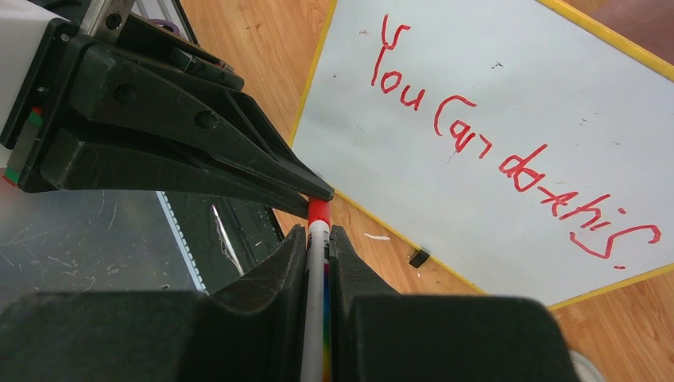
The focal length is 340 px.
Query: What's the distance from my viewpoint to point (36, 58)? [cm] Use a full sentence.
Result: Measured from the camera, point (36, 58) is 11 cm away.
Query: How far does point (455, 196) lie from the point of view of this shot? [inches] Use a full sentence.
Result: The camera is separated from point (455, 196) by 13 in.
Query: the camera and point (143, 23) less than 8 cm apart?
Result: no
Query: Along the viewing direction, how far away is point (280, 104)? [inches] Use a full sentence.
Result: From the viewpoint of this photo, point (280, 104) is 19 in away.
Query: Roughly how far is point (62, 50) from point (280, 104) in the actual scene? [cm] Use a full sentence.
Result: The straight-line distance between point (62, 50) and point (280, 104) is 37 cm.
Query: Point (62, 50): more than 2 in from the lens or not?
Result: yes
